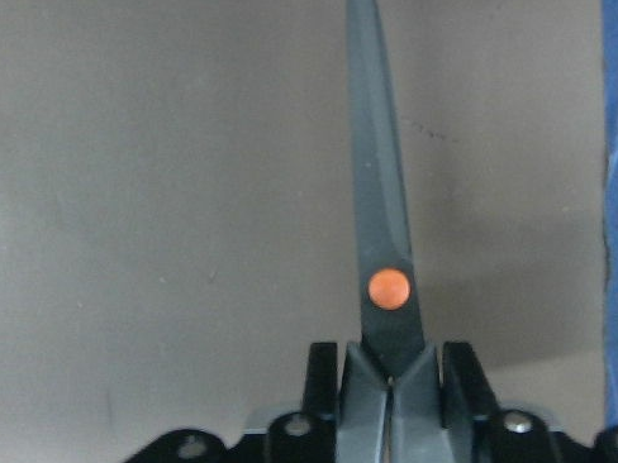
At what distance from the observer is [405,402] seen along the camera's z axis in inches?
5.66

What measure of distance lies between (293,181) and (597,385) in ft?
0.346

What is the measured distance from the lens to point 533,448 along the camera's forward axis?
0.350 feet

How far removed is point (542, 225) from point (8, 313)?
0.155 m

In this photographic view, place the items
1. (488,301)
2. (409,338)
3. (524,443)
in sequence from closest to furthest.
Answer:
(524,443) < (409,338) < (488,301)

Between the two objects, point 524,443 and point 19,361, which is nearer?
point 524,443

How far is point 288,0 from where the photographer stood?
0.154 m

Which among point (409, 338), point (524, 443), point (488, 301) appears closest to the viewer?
point (524, 443)

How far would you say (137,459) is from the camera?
0.352 ft

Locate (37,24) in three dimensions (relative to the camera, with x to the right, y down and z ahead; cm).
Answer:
(-7.3, -5.6, 16.1)

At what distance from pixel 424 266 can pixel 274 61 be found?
0.070m

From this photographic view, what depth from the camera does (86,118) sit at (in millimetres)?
164

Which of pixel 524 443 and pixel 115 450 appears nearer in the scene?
pixel 524 443

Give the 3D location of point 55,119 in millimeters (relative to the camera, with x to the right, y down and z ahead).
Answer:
(-70, -31, 165)

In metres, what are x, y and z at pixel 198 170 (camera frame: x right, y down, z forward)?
(-0.031, -0.017, 0.164)

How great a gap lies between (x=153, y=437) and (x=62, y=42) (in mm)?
116

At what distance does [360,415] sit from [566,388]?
0.215 feet

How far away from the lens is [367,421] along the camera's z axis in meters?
0.145

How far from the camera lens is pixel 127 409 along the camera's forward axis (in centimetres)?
18.0

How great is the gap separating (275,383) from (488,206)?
80 mm

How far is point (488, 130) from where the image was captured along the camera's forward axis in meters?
0.156

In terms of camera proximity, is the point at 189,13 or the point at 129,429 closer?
the point at 189,13

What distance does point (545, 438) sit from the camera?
4.36 inches
